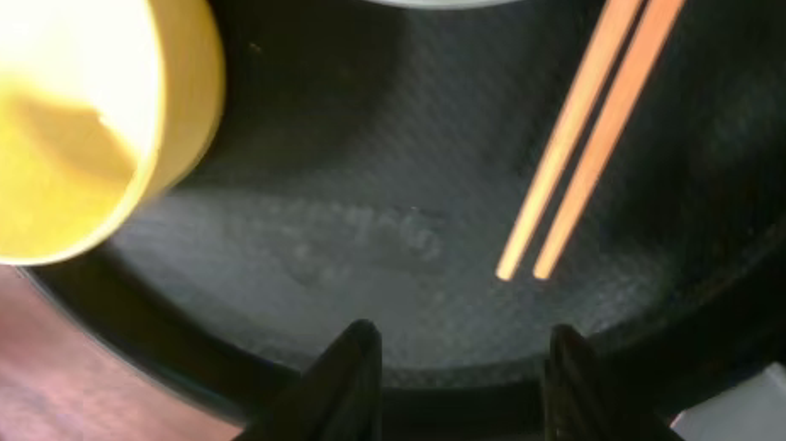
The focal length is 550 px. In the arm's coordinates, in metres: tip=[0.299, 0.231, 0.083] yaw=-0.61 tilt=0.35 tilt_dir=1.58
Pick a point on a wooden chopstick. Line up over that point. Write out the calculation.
Wooden chopstick: at (549, 172)
Spot straight below the gripper: (515, 216)
Gap right in the picture ≈ 0.011 m
Gap up in the picture ≈ 0.016 m
Picture right, in the arm's axes = (cos(yaw), sin(yaw)) = (cos(-0.61), sin(-0.61)) = (0.820, -0.573)
Picture up, in the arm's axes = (-sin(yaw), cos(yaw)) = (0.573, 0.820)
Move = gap right × picture right + gap up × picture up = 0.011 × (0.820, -0.573) + 0.016 × (0.573, 0.820) = (0.018, 0.007) m
Goal = tip + move = (0.299, 0.231) + (0.018, 0.007) = (0.317, 0.238) m
Length of the move = √(0.018² + 0.007²) = 0.019 m
Lined up before moving (within 0.02 m)? 0.019 < 0.02, so yes
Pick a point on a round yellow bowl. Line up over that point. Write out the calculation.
Round yellow bowl: at (73, 50)
Spot straight below the gripper: (515, 216)
Gap right in the picture ≈ -0.163 m
Gap up in the picture ≈ 0.055 m
Picture right, in the arm's axes = (cos(yaw), sin(yaw)) = (cos(-0.61), sin(-0.61)) = (0.820, -0.573)
Picture up, in the arm's axes = (-sin(yaw), cos(yaw)) = (0.573, 0.820)
Move = gap right × picture right + gap up × picture up = -0.163 × (0.820, -0.573) + 0.055 × (0.573, 0.820) = (-0.102, 0.138) m
Goal = tip + move = (0.299, 0.231) + (-0.102, 0.138) = (0.197, 0.369) m
Length of the move = √((-0.102)² + 0.138²) = 0.172 m
Lined up before moving (within 0.02 m)? 0.172 ≥ 0.02, so no
